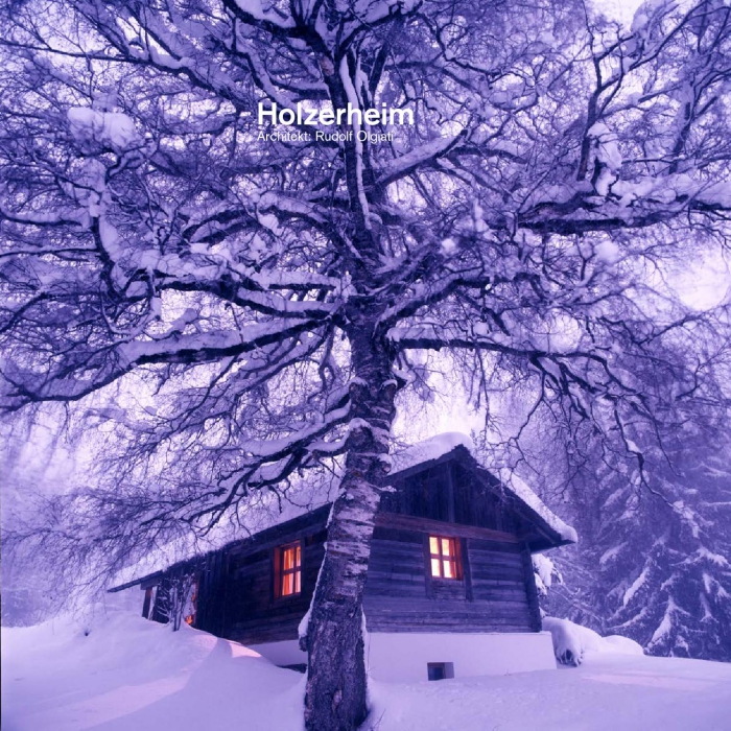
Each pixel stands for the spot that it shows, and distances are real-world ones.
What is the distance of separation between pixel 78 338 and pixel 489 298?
18.1 feet

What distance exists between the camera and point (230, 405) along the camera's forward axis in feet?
26.1

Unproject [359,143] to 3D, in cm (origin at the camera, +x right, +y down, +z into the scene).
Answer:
(-8, -295, 698)

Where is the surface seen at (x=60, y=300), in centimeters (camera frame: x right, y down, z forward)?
(-316, -67, 543)

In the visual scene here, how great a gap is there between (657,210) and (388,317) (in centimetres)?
342

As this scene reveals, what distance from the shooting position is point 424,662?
11.2 m

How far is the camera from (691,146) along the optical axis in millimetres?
6688

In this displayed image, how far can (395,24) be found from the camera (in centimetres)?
676

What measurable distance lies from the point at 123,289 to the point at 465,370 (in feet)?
16.9

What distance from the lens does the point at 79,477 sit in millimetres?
6941

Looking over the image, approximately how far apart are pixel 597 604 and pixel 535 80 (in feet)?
89.4

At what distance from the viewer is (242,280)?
228 inches

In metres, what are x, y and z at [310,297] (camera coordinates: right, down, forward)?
(-0.99, -1.23, 9.45)

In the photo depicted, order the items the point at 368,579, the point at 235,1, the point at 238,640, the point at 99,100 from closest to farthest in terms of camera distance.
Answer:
1. the point at 99,100
2. the point at 235,1
3. the point at 368,579
4. the point at 238,640

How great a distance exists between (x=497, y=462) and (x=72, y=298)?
598 cm

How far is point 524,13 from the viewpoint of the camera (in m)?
7.41

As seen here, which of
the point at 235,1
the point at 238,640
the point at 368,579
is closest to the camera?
the point at 235,1

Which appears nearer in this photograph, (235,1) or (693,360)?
(235,1)

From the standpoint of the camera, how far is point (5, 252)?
4.87 m

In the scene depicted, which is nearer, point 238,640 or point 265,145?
point 265,145

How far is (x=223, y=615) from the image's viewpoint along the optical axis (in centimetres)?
1537

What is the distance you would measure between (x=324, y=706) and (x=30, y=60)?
24.1ft

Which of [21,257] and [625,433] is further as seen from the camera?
[625,433]
